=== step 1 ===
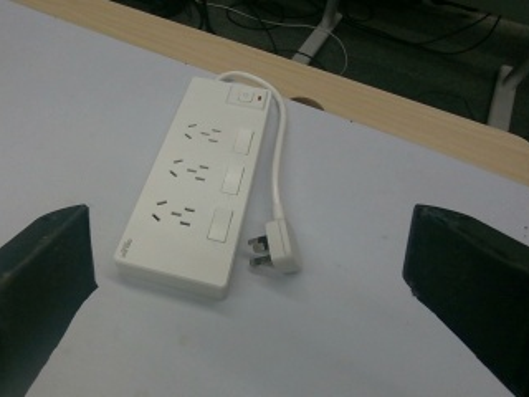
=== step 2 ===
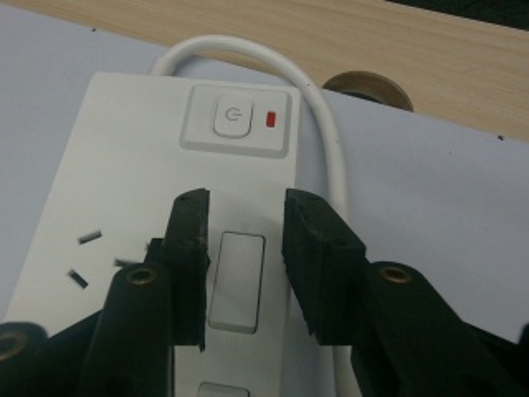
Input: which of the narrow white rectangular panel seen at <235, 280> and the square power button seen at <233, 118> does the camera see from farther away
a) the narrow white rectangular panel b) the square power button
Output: b
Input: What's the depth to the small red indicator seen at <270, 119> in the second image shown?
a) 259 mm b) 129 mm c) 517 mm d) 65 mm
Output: b
